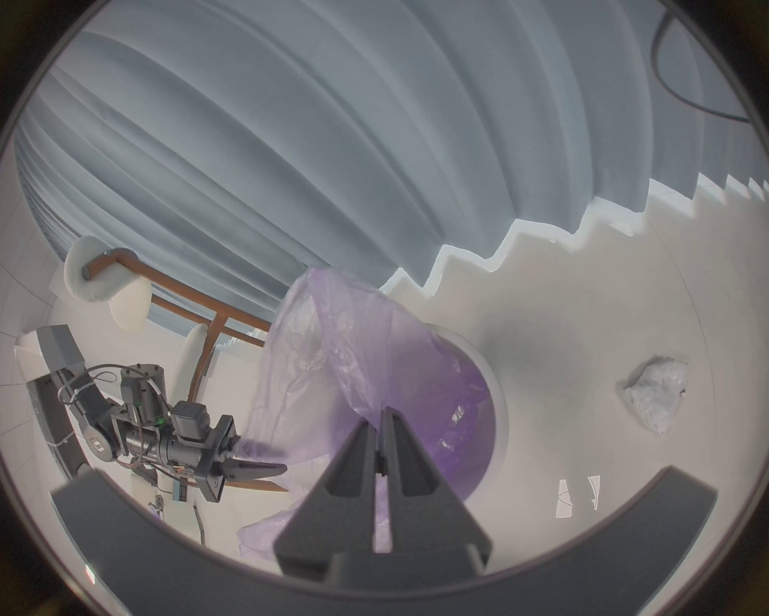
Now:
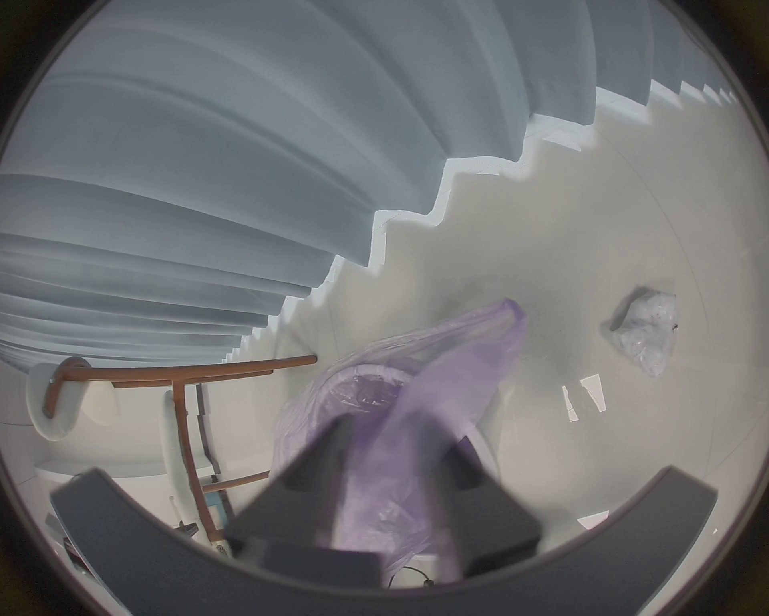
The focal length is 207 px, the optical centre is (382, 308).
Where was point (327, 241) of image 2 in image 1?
[399, 253]
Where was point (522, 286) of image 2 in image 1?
[553, 335]
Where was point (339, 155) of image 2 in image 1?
[435, 188]
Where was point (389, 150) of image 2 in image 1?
[475, 196]
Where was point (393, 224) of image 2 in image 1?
[453, 260]
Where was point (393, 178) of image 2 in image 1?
[470, 219]
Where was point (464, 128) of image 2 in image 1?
[535, 196]
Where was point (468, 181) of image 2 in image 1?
[528, 242]
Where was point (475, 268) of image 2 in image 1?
[516, 312]
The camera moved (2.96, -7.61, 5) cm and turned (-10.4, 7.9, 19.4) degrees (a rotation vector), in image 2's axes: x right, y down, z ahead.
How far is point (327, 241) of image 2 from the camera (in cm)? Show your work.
Same point in image 1: (399, 253)
Lens distortion: small
Without the rotation = (399, 253) rotated by (10.4, -7.9, -19.4) degrees = (344, 213)
Parallax in y = 213 - 241 = -28 px
Pixels from centre = 213 - 308 = -95 px
Depth = (focal length · move down - pixels from centre · move ahead) / parallax = (207 · (-7.61) - (-95) · 5) / (-28) = (-1575.27 - (-475)) / (-28) = -1100.27 / (-28) = 39.3 cm
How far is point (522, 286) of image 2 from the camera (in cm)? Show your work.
Same point in image 1: (553, 335)
Lens distortion: too large to triangulate
Depth ≈ 31.4 cm
